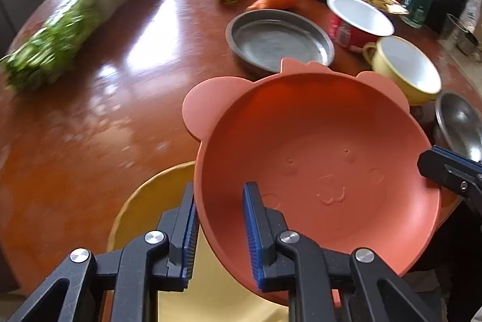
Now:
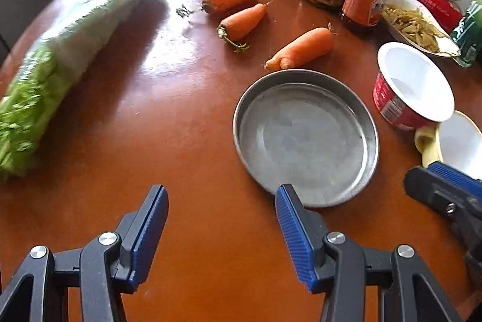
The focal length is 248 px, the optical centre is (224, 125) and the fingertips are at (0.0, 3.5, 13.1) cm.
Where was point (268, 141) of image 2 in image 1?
[252, 50]
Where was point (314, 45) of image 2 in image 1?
out of view
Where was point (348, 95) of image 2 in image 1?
[309, 26]
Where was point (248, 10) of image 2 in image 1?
out of view
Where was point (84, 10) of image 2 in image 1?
out of view
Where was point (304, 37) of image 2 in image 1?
out of view
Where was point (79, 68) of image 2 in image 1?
[108, 12]
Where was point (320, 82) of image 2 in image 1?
[288, 18]
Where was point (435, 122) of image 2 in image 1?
[376, 36]
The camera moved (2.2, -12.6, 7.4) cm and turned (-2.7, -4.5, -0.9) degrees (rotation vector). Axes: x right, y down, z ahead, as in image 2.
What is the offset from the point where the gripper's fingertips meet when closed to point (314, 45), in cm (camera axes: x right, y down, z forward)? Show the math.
In image 1: out of view, so can't triangulate
Estimated depth ≈ 26.0 cm
Right of the camera ≈ 10.3 cm
Down from the camera ≈ -9.2 cm
From the fingertips = (right, down, depth) - fingertips = (10.3, -9.2, 26.0) - (0.0, 3.5, 13.1) = (10.3, -12.7, 12.9) cm
If I closed now, would that point be between the fingertips? no
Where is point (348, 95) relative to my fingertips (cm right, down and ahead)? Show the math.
In image 1: (309, 26)
Lens distortion: too large to triangulate
Estimated depth ≈ 23.1 cm
Right of the camera ≈ 12.8 cm
Down from the camera ≈ -3.0 cm
From the fingertips = (right, down, depth) - fingertips = (12.8, -3.0, 23.1) - (0.0, 3.5, 13.1) = (12.8, -6.5, 10.0) cm
If I closed now, would that point be between the fingertips? no
